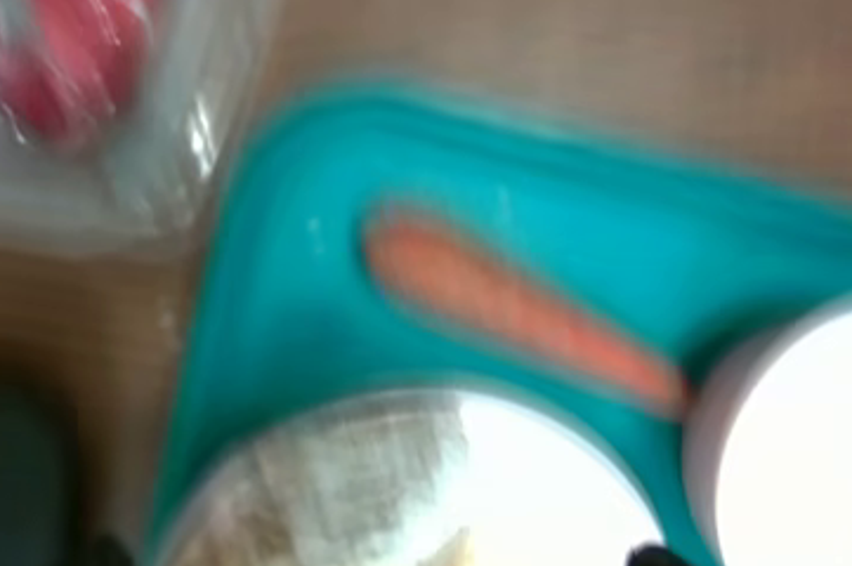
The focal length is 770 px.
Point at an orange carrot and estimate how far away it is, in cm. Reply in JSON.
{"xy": [435, 267], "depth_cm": 24.0}
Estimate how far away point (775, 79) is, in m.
0.275
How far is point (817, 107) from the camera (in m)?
0.278
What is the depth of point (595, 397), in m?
0.278
